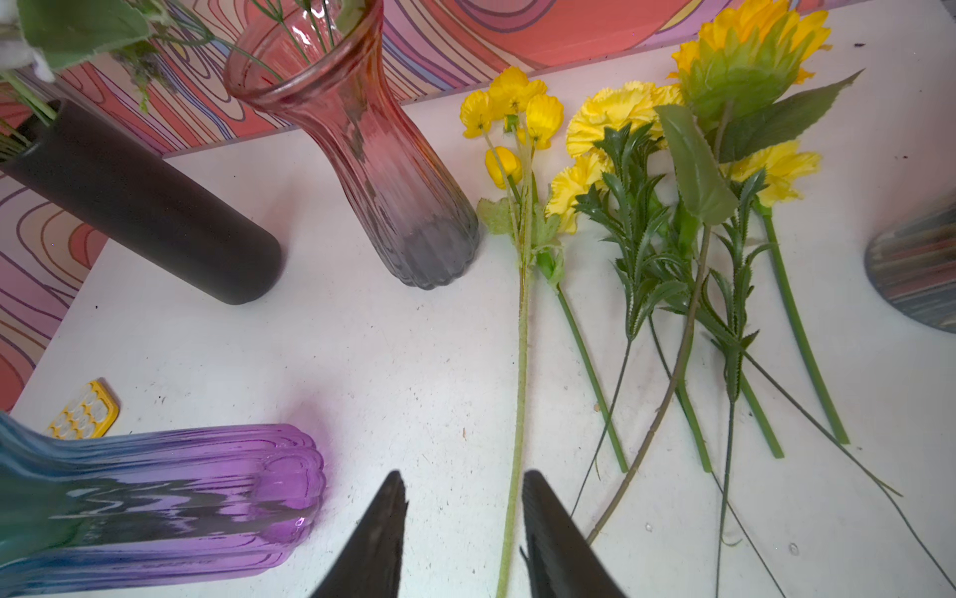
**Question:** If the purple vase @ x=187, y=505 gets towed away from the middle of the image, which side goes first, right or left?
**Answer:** Left

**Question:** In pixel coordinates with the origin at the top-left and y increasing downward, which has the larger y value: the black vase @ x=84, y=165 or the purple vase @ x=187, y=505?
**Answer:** The purple vase

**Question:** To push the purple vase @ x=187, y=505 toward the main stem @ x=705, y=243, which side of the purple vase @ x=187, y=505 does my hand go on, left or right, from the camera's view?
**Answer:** Left

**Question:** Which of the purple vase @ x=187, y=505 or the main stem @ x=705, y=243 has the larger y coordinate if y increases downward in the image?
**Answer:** The purple vase

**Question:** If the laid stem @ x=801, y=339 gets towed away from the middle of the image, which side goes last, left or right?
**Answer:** Left

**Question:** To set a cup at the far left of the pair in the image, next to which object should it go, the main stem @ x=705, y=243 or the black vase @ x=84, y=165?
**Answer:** The black vase

